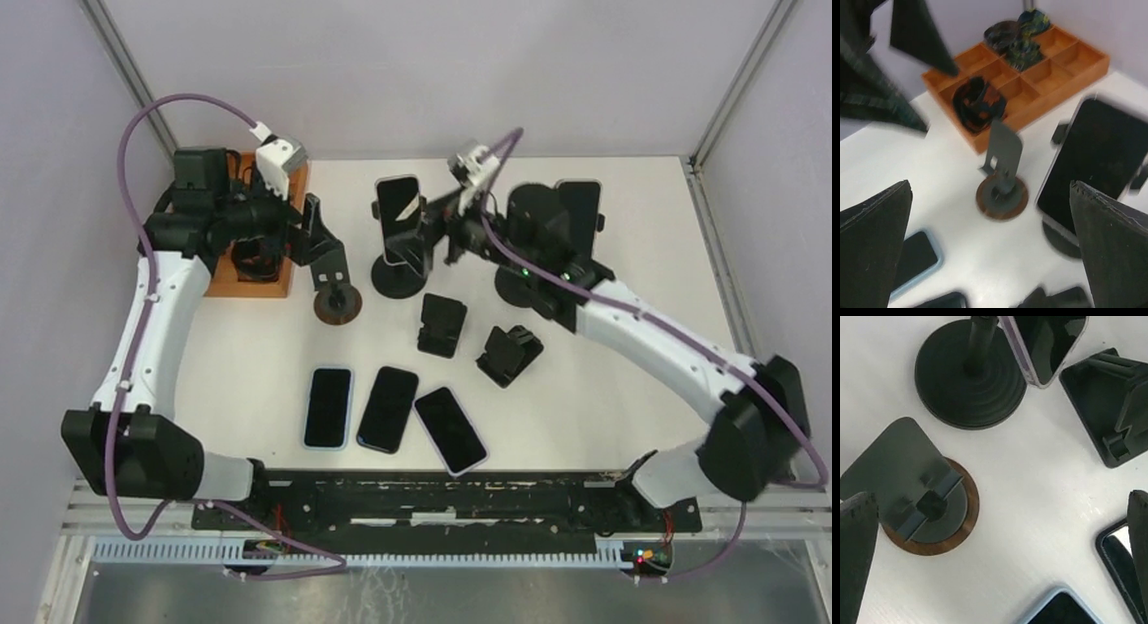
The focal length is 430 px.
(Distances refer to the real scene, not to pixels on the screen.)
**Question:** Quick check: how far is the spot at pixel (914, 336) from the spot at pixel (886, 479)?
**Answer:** 197 mm

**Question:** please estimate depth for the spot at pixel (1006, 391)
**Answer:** 417 mm

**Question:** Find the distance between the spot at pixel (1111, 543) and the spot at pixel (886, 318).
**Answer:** 317 mm

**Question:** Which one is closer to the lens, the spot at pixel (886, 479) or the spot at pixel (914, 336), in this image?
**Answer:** the spot at pixel (886, 479)

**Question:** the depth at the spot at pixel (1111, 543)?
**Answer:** 416 mm

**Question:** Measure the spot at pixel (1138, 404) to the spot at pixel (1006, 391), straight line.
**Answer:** 129 mm

